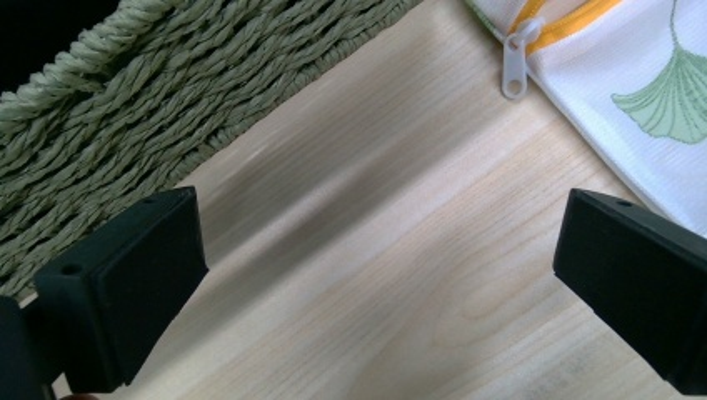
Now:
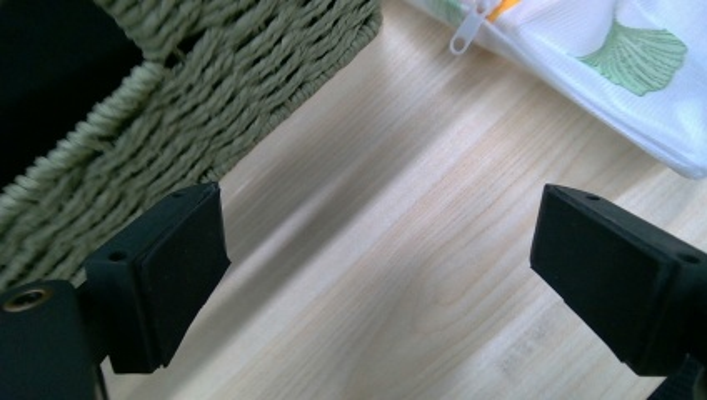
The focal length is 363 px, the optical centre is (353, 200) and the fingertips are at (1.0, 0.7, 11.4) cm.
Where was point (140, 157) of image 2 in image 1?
[138, 106]
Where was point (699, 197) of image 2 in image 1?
out of view
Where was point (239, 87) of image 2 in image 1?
[265, 34]
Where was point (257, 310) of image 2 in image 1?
[259, 296]
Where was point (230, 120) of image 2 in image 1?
[251, 74]
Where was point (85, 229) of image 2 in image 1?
[67, 184]
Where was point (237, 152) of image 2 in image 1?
[254, 113]
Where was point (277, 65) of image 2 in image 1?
[314, 13]
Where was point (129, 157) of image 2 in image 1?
[123, 104]
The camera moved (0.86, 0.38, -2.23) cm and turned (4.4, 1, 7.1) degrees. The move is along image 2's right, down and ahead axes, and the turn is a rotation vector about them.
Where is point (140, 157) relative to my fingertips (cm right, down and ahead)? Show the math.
Same point in image 1: (138, 106)
Lens distortion: small
Corrected for the turn = (138, 106) rotated by (-4.4, -1, -7.1) degrees = (124, 162)
Disparity in x = 124 − 140 = -16 px
Pixels from centre = 124 − 353 = -229 px
Depth = (focal length × move right − pixels from centre × move ahead) / disparity = (363 × 0.86 − (-229) × (-2.23)) / (-16) = (312.18 − 510.67) / (-16) = -198.49 / (-16) = 12.4 cm
Right of the camera = (x − centre x) × depth / focal length = (140 − 353) × 12.4 / 363 = -7.3 cm
Down from the camera = (y − centre y) × depth / focal length = (157 − 200) × 12.4 / 363 = -1.5 cm
From the fingertips = (right, down, depth) − fingertips = (-7.3, -1.5, 12.4) − (1.0, 0.7, 11.4) = (-8.3, -2.2, 1.0) cm
Between the fingers? no
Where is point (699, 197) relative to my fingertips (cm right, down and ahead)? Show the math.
Same point in image 1: out of view, so can't triangulate
Depth ≈ 14.9 cm
Right of the camera = (x − centre x) × depth / focal length = (699 − 353) × 14.9 / 363 = 14.2 cm
Down from the camera = (y − centre y) × depth / focal length = (197 − 200) × 14.9 / 363 = -0.1 cm
From the fingertips = (right, down, depth) − fingertips = (14.2, -0.1, 14.9) − (1.0, 0.7, 11.4) = (13.2, -0.8, 3.5) cm
Between the fingers? no
